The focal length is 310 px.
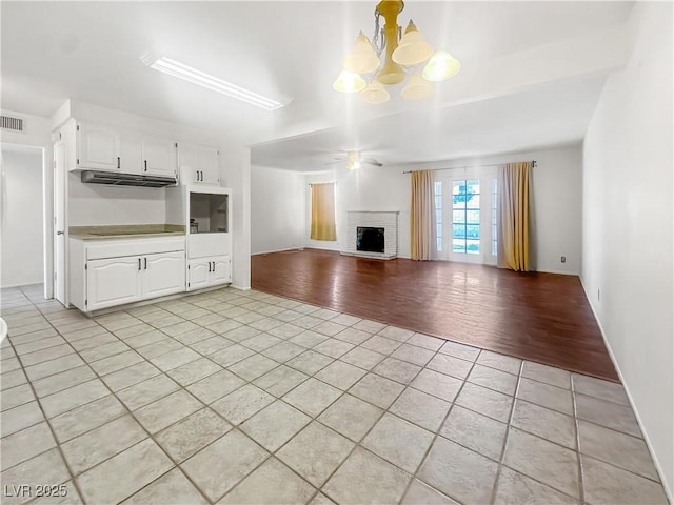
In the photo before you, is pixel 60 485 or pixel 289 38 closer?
pixel 60 485

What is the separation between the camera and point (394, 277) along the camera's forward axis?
19.1 ft

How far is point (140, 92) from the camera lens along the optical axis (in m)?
3.30

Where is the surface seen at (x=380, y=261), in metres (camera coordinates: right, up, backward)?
(1.08, -0.22, -7.77)

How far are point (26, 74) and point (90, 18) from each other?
4.68 ft

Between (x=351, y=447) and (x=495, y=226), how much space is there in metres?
6.38

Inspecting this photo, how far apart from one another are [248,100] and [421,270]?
4502 millimetres

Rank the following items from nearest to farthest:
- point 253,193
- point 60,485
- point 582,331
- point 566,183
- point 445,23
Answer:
point 60,485
point 445,23
point 582,331
point 566,183
point 253,193

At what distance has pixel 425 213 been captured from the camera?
7.58 meters

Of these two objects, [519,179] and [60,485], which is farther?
[519,179]

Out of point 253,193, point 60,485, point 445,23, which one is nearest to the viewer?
point 60,485

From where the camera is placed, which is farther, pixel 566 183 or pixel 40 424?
pixel 566 183

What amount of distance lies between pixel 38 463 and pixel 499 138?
623 centimetres

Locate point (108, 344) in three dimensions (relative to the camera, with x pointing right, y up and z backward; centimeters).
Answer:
(-206, -83, -284)

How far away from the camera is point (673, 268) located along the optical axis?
53.4 inches

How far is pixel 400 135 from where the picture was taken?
16.5 ft

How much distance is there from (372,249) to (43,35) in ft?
23.6

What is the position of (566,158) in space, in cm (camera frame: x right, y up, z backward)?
(433, 178, -595)

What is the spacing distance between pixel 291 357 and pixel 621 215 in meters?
2.74

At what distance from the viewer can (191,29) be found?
87.6 inches

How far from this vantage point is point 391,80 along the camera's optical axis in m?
1.96

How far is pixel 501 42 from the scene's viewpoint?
93.4 inches

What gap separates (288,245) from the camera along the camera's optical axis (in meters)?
9.78
